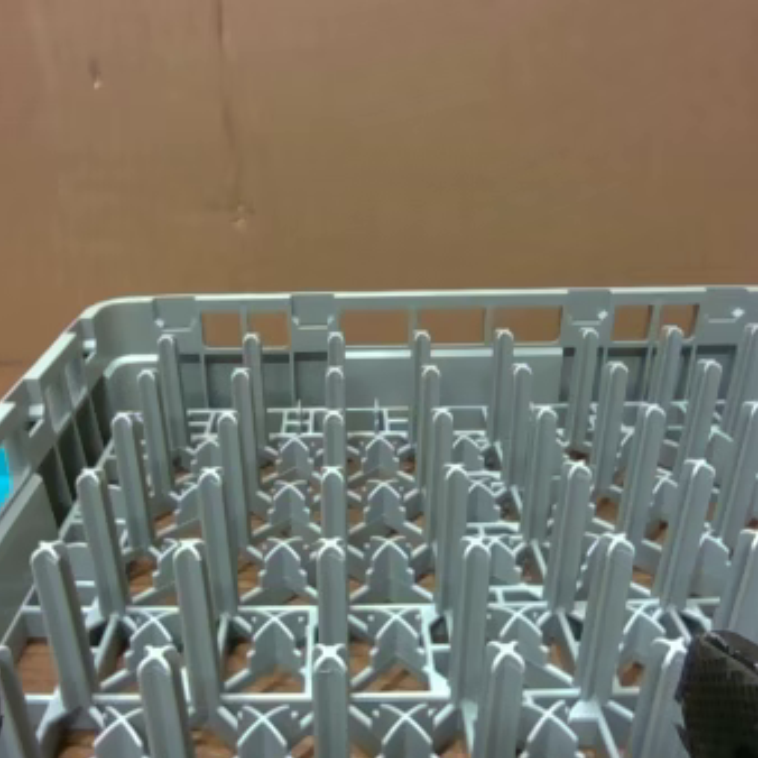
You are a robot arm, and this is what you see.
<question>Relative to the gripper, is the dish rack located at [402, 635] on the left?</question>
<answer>no</answer>
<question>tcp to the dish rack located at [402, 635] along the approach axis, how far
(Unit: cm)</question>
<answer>17.5 cm</answer>
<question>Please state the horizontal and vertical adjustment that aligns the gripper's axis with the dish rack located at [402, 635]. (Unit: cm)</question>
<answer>right 2.7 cm / down 15.5 cm</answer>
